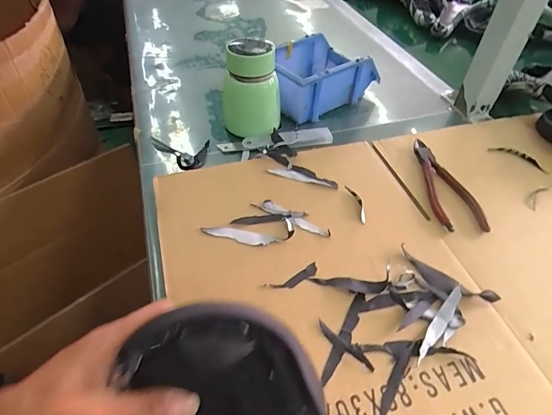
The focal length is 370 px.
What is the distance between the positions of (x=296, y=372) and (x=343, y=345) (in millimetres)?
106

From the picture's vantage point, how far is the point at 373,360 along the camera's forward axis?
1.015ft

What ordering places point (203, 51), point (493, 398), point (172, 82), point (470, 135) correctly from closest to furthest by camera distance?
point (493, 398)
point (470, 135)
point (172, 82)
point (203, 51)

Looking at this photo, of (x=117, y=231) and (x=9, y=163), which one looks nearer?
(x=9, y=163)

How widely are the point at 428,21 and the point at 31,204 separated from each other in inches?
36.65

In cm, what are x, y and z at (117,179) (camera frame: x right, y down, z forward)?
(-34.1, -6.0, 78.8)

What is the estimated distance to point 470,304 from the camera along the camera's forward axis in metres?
0.35

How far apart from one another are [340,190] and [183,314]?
0.27 metres

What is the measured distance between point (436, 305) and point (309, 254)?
0.13m

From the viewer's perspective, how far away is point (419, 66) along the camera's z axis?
72.0 centimetres

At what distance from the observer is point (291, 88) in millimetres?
521

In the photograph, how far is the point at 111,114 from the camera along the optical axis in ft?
5.52

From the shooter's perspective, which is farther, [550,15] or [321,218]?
[550,15]

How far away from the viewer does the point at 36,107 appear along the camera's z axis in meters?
0.72

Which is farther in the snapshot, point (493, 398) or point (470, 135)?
point (470, 135)

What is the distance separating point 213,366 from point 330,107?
0.45 m

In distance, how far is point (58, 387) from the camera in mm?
196

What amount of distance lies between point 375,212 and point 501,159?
0.701 feet

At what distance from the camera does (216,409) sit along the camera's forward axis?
0.741 feet

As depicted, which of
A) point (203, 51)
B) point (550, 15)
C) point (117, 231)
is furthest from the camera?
point (550, 15)

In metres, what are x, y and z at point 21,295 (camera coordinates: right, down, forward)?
(-0.524, 0.180, 0.754)

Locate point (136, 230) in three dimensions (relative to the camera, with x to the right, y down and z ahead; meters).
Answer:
(-0.329, 0.054, 0.864)

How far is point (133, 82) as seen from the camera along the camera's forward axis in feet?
2.05
